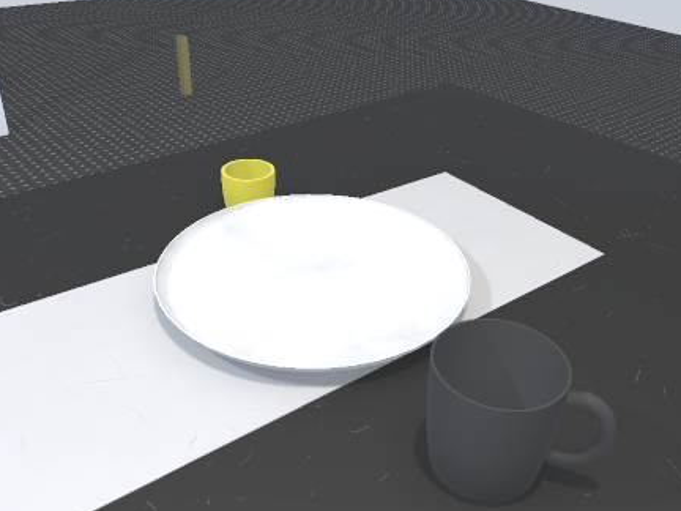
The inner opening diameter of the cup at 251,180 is 0.050 m.
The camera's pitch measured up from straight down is 58°.
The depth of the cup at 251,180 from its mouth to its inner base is 0.032 m.
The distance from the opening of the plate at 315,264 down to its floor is 0.018 m.
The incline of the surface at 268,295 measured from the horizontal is 0°.
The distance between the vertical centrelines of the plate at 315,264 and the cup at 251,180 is 0.172 m.
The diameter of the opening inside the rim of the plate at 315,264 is 0.275 m.
